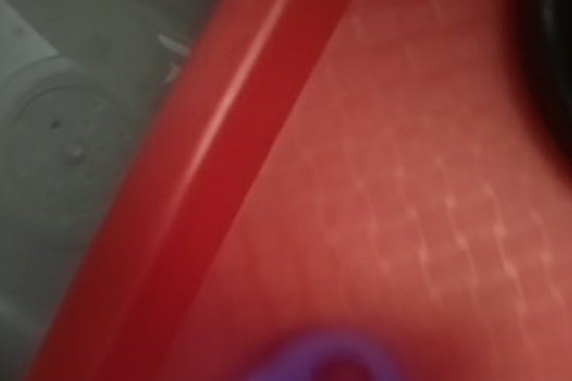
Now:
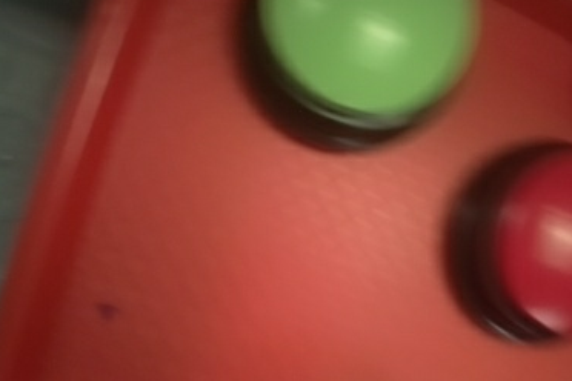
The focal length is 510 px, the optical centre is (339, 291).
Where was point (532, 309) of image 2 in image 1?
out of view
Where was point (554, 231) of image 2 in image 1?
out of view
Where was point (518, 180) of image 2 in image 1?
out of view
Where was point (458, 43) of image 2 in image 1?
out of view
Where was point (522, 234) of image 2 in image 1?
out of view
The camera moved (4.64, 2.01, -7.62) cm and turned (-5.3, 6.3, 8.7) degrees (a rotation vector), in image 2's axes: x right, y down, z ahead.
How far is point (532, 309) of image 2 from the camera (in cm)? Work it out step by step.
Same point in image 1: out of view, so can't triangulate
Depth by eye ~ 19.3 cm
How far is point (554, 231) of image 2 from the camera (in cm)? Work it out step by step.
Same point in image 1: out of view, so can't triangulate
Depth by eye ~ 18.5 cm
